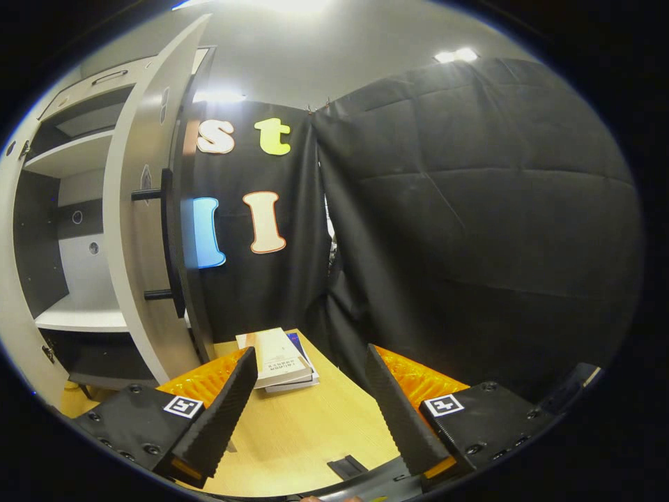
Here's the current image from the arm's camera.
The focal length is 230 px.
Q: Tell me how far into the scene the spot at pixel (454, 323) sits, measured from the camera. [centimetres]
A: 60.4 centimeters.
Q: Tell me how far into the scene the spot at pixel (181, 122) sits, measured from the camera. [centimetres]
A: 26.0 centimeters.
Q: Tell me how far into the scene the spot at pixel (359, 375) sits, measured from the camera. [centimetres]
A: 93.3 centimeters.
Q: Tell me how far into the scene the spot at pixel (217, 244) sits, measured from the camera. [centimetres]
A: 75.3 centimeters.
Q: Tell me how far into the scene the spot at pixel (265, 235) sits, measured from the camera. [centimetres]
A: 94.1 centimeters.
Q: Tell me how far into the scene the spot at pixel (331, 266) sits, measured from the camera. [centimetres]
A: 112.2 centimeters.
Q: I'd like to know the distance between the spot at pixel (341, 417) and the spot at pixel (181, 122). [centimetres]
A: 86.5 centimeters.
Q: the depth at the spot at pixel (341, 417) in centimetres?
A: 44.6 centimeters.
